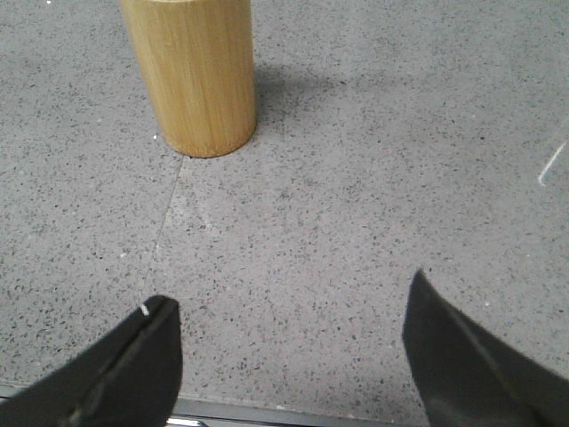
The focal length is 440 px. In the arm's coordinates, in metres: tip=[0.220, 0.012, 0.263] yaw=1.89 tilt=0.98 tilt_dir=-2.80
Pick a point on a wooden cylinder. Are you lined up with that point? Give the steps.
Wooden cylinder: at (192, 44)
Going straight down, the gripper lands at: (300, 426)
Gap right in the picture ≈ -0.056 m
Gap up in the picture ≈ 0.187 m
Picture right, in the arm's axes = (cos(yaw), sin(yaw)) = (cos(1.89), sin(1.89)) = (-0.314, 0.949)
Picture up, in the arm's axes = (-sin(yaw), cos(yaw)) = (-0.949, -0.314)
Move = gap right × picture right + gap up × picture up = -0.056 × (-0.314, 0.949) + 0.187 × (-0.949, -0.314) = (-0.160, -0.112) m
Goal = tip + move = (0.220, 0.012) + (-0.160, -0.112) = (0.060, -0.100) m
Length of the move = √((-0.160)² + (-0.112)²) = 0.195 m
Lined up (within 0.02 m)? 0.195 ≥ 0.02, so no
